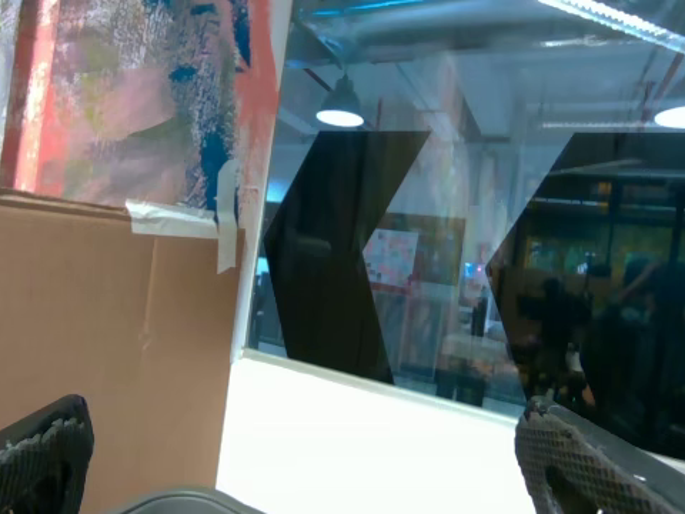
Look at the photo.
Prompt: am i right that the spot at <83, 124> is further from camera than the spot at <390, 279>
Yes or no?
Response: no

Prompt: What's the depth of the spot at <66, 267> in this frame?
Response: 20.9 inches

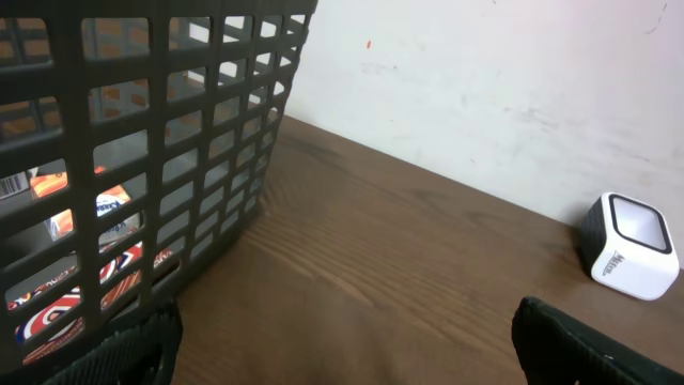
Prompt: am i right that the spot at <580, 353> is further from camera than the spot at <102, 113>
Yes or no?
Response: no

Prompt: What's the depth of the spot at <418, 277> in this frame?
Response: 14.6 inches

